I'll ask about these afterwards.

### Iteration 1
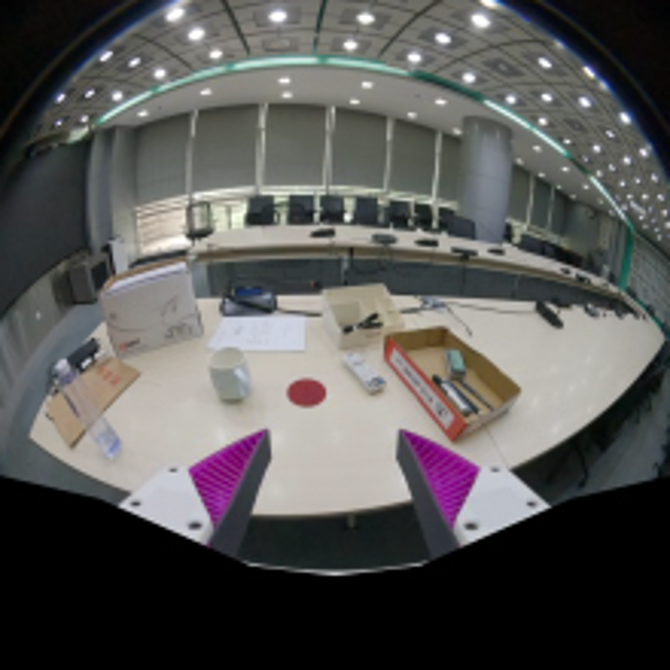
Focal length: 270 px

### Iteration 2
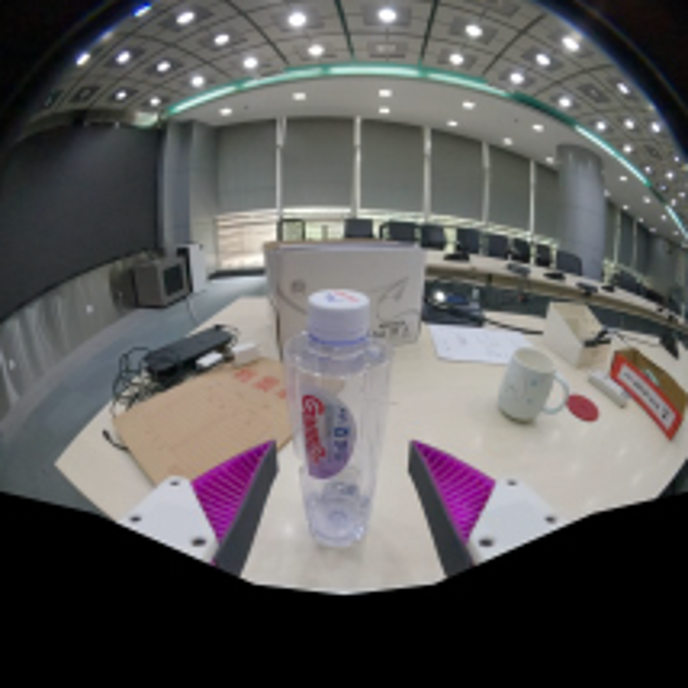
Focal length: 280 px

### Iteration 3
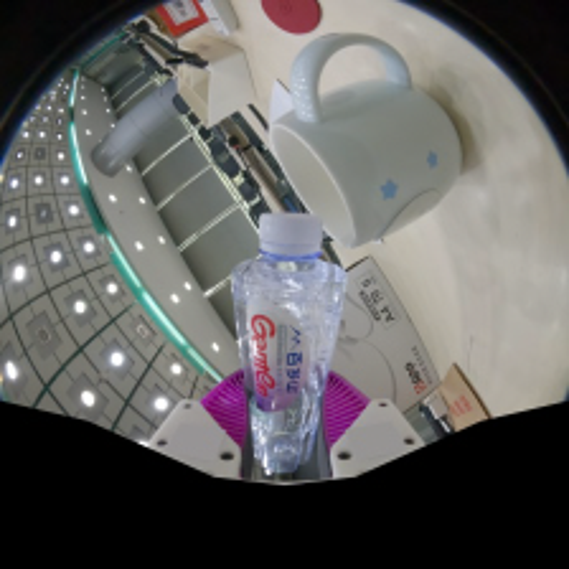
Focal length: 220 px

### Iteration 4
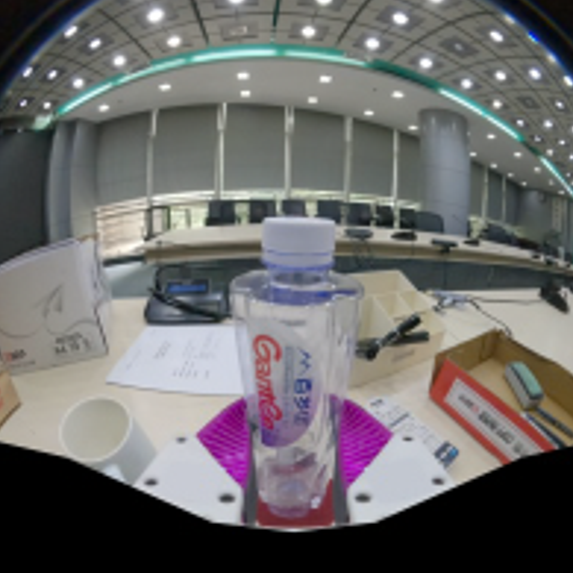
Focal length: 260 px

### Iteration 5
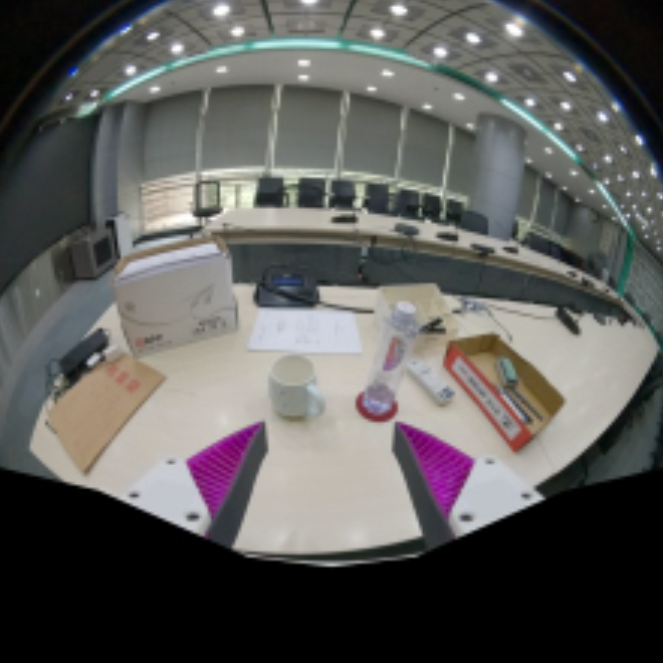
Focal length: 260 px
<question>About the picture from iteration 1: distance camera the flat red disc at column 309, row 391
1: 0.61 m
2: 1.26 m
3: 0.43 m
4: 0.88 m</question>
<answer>1</answer>
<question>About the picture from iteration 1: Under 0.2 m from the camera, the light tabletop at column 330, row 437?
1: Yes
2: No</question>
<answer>2</answer>
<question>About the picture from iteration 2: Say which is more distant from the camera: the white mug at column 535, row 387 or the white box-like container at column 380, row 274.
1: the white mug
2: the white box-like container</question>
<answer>2</answer>
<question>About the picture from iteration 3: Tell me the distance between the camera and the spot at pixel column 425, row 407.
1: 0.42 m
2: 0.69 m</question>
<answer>1</answer>
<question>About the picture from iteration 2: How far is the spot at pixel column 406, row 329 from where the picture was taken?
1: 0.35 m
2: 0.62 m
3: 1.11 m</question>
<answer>2</answer>
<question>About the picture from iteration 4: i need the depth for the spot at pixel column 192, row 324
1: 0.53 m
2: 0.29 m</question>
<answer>1</answer>
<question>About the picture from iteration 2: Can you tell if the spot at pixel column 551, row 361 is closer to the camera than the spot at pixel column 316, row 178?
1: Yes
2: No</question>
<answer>1</answer>
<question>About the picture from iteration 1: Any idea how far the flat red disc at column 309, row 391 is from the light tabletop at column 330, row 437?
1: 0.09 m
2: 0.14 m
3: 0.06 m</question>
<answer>2</answer>
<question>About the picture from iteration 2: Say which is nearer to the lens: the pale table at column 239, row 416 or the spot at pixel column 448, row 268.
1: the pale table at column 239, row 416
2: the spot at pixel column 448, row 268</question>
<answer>1</answer>
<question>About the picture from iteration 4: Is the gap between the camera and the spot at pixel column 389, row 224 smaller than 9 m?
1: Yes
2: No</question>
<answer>1</answer>
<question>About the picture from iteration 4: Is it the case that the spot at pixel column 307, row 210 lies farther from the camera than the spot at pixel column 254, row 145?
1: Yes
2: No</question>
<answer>1</answer>
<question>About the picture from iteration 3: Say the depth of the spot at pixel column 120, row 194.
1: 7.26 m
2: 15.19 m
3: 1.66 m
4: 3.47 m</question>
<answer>4</answer>
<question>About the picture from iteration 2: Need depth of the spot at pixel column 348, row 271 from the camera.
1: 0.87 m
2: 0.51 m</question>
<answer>2</answer>
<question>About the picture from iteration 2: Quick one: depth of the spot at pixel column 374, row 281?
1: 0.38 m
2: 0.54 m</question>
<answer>2</answer>
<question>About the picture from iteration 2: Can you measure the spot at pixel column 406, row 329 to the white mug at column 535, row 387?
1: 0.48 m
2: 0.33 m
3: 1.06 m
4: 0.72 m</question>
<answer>2</answer>
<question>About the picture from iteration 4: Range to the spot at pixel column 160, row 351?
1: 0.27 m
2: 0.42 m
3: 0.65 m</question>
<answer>2</answer>
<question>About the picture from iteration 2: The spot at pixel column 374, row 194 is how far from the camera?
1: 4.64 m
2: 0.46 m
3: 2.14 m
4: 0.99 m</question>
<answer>1</answer>
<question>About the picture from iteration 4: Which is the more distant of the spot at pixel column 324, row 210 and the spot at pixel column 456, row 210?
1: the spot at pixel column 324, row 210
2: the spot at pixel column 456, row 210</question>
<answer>1</answer>
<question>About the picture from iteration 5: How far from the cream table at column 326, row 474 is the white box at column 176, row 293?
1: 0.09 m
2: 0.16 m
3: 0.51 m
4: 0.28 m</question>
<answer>3</answer>
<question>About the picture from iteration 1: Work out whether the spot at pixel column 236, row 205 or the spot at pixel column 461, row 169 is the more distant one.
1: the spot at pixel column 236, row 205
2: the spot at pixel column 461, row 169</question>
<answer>1</answer>
